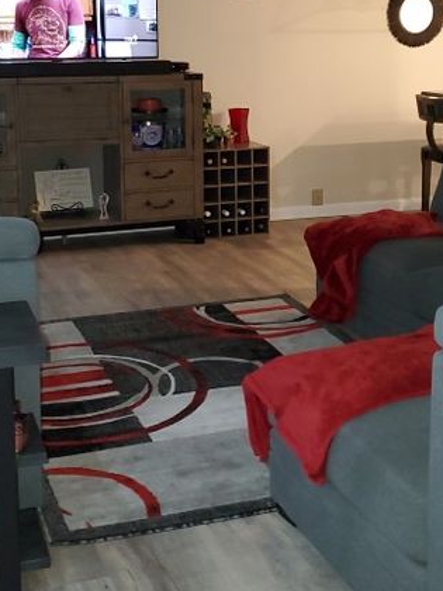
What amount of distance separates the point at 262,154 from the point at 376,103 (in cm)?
104

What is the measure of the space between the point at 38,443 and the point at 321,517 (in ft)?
2.32

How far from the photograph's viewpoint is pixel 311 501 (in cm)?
267

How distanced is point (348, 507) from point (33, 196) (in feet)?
13.2

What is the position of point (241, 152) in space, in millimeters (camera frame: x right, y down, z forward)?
(119, -863, 6346)

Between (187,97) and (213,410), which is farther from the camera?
(187,97)

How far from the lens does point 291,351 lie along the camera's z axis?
4.26m

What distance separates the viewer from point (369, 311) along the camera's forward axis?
4.23 m

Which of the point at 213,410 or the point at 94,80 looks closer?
the point at 213,410

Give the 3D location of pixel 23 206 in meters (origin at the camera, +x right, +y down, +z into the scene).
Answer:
(-1.12, -0.51, 6.00)

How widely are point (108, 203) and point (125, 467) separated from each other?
10.3 feet

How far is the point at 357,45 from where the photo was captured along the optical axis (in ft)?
22.3

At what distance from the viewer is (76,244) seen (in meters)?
6.25

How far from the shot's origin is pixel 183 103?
612cm

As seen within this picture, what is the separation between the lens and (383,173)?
7103 mm

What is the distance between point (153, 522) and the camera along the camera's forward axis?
9.54 feet

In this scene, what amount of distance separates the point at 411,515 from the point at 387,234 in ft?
7.42

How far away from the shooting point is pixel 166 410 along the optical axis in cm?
368

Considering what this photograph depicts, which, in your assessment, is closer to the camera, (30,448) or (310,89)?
(30,448)

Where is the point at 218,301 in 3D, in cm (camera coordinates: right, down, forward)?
(-1, 2, 500)

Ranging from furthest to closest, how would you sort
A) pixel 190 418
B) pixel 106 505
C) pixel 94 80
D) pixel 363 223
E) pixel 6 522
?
1. pixel 94 80
2. pixel 363 223
3. pixel 190 418
4. pixel 106 505
5. pixel 6 522

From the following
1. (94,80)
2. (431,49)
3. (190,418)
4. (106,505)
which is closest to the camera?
(106,505)

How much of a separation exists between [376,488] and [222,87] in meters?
4.66
